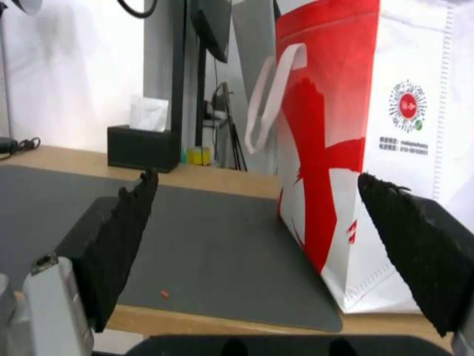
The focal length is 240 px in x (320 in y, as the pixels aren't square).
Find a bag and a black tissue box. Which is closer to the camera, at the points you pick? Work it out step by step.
Bag: pixel (373, 88), depth ≈ 26.2 cm
Black tissue box: pixel (132, 149), depth ≈ 75.5 cm
Compare the depths: 26.2 < 75.5
Answer: bag
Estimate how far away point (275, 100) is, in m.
0.318
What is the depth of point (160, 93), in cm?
103.1
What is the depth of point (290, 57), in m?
0.305
